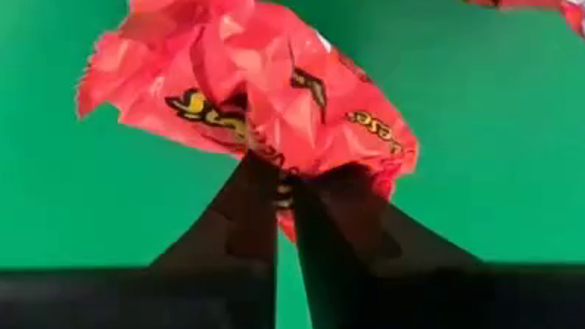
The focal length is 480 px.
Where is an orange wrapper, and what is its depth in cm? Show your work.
Location: (217, 73)
Endpoints: (117, 29), (392, 106)
Size in pixels = √((392 − 117)² + (106 − 29)²) = 286 px
True size ≈ 5.6 cm
Depth = focal length × true size / size in pixels = 480 × 5.6 / 286 = 9.4 cm
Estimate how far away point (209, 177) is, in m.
0.134
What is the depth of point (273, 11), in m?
0.089
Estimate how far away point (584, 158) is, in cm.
12.2
